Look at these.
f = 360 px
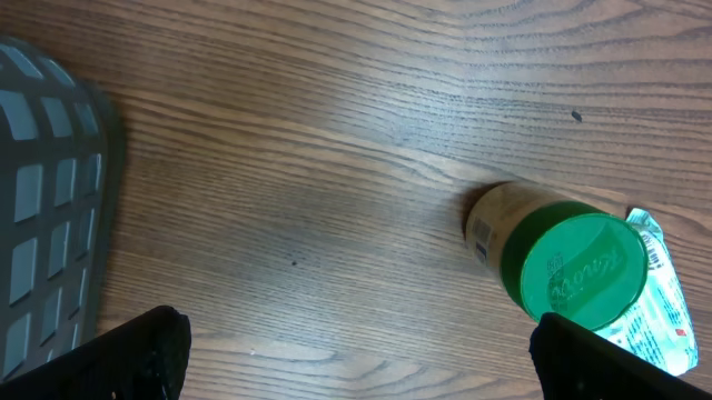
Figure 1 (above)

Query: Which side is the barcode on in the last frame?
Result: Right.
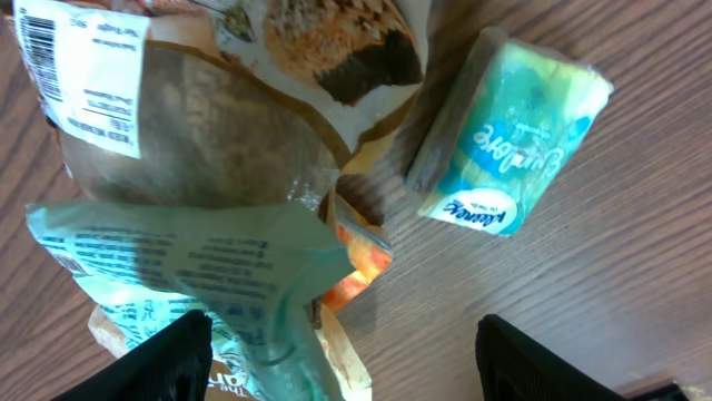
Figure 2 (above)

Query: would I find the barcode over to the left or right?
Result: Left.
